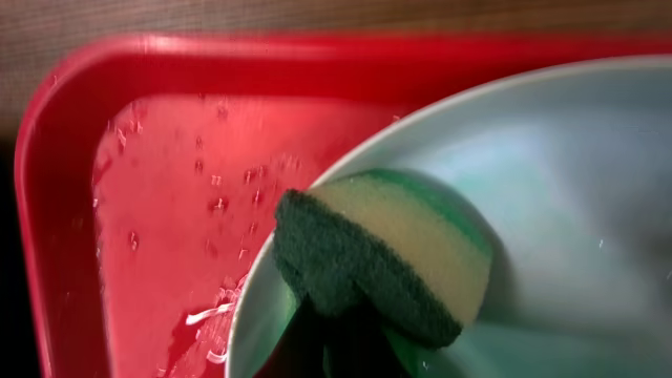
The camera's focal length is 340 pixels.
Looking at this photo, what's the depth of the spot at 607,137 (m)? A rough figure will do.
0.08 m from the camera.
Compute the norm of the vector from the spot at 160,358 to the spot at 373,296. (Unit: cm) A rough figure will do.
10 cm or so.
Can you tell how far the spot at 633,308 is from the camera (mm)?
It's roughly 90 mm from the lens.
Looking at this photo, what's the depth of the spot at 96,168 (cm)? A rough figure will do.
Somewhere near 12 cm.
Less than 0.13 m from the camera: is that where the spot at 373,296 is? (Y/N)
Y.
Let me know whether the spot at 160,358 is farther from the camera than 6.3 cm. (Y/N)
Y.
